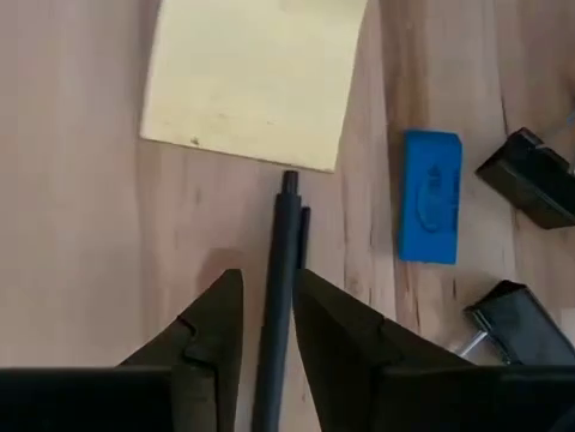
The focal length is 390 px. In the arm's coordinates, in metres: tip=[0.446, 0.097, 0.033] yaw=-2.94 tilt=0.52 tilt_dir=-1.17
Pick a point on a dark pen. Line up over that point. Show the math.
Dark pen: pixel (273, 299)
Spot straight below the gripper: (274, 281)
Offset right in the image ≈ -0.001 m
Offset up in the image ≈ -0.006 m
Image right, in the arm's axes = (cos(yaw), sin(yaw)) = (cos(-2.94), sin(-2.94)) = (-0.980, -0.200)
Image up, in the arm's axes = (-sin(yaw), cos(yaw)) = (0.200, -0.980)
Move = offset right × image right + offset up × image up = -0.001 × (-0.980, -0.200) + (-0.006) × (0.200, -0.980) = (0.000, 0.006) m
Target = tip + move = (0.446, 0.097) + (0.000, 0.006) = (0.446, 0.103) m
Length of the move = √(0.000² + 0.006²) = 0.006 m
Lined up to begin with (within 0.02 m)? 0.006 < 0.02, so yes
